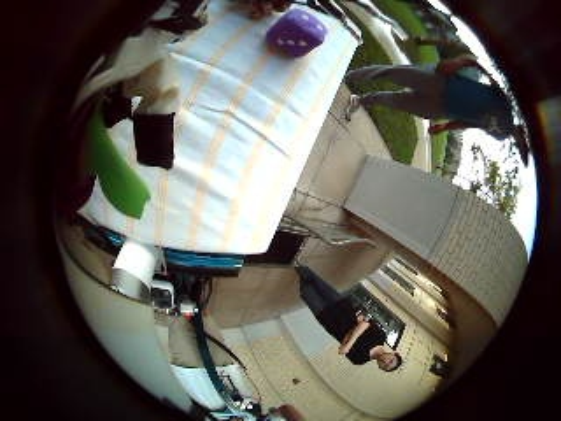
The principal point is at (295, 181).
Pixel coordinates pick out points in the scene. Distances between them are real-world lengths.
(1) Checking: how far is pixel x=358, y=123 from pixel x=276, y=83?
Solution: 1.53 meters
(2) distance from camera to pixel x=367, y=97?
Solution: 0.94 meters
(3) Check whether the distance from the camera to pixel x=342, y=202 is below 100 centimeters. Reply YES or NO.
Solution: NO
